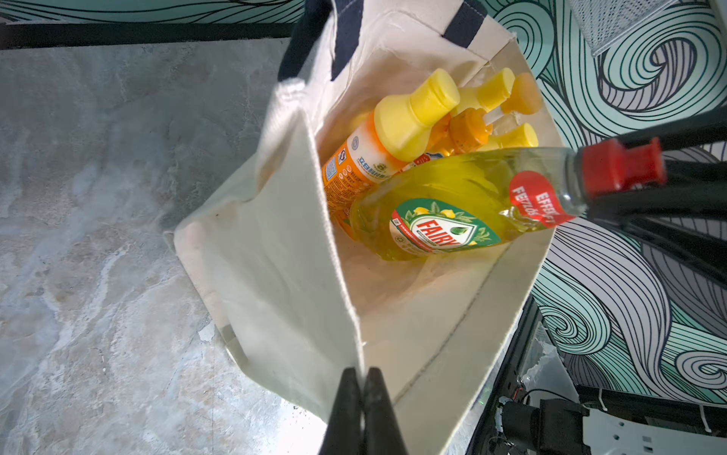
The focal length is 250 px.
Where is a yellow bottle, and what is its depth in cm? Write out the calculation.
Pixel: (387, 143)
Endpoints: (369, 115), (405, 165)
Apparent span = √((405 - 369)² + (165 - 115)²) = 62 px
Real span ≈ 5.1 cm
Distance = focal length × real span / apparent span = 250 × 5.1 / 62 = 20.6 cm
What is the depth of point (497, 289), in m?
0.17
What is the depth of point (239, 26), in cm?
39.9
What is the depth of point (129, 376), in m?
0.23
